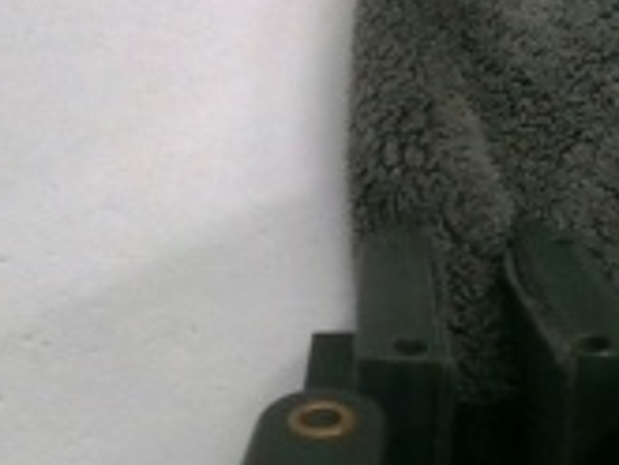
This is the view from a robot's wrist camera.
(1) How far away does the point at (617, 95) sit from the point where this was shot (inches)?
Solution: 4.5
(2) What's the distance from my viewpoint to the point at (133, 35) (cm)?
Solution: 12.5
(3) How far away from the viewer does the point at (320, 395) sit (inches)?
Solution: 2.8
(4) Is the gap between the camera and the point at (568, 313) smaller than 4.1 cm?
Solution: No.
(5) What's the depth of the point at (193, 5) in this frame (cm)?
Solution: 12.9
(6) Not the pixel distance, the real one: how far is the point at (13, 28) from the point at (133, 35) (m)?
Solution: 0.017
